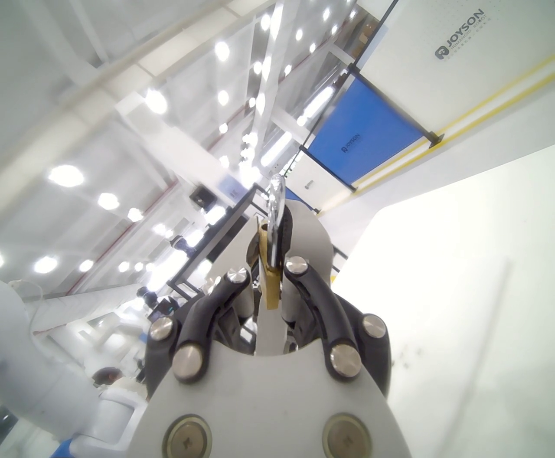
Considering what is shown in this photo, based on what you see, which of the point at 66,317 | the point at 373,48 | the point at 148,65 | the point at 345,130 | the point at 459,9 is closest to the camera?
the point at 459,9

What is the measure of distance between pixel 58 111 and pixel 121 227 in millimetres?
3349

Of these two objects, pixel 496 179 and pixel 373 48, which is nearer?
pixel 496 179

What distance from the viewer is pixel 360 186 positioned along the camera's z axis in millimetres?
3203

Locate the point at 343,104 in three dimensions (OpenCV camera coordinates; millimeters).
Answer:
(811, -1360, 2396)

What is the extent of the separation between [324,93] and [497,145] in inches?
270.83

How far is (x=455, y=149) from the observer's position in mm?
1638

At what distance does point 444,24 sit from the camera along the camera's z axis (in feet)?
4.403

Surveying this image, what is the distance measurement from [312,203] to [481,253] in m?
3.895

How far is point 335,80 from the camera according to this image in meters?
6.834

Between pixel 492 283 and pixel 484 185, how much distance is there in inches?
8.36

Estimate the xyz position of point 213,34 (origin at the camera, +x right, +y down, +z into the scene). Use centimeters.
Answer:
(-105.6, -329.3, 350.7)

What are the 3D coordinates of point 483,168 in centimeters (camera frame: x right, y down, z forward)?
(134.7, -34.0, 124.9)

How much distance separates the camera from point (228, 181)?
12.291ft

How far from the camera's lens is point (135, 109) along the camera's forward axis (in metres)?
3.118

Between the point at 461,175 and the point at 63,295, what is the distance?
26.564ft

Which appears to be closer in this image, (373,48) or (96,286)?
(373,48)

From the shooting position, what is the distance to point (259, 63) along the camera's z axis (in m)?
5.300

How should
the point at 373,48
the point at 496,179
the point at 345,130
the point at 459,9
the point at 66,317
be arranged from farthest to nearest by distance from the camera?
the point at 66,317
the point at 345,130
the point at 373,48
the point at 459,9
the point at 496,179

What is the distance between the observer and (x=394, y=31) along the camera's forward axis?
62.42 inches

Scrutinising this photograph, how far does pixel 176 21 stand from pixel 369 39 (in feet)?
11.858

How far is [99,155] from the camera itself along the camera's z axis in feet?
12.043

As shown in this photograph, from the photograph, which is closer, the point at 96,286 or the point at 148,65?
the point at 148,65
